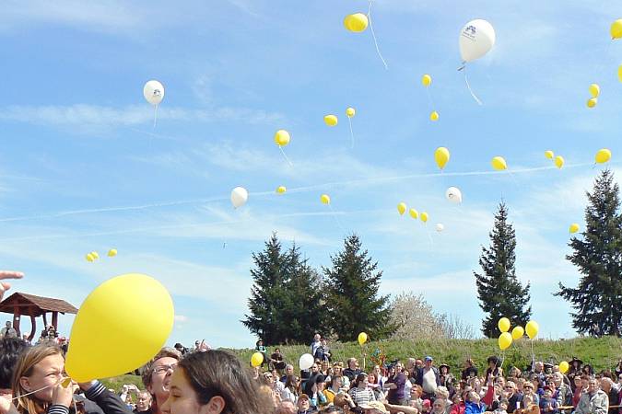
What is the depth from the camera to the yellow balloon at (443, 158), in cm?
1229.7
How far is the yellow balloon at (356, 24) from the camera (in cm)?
960.2
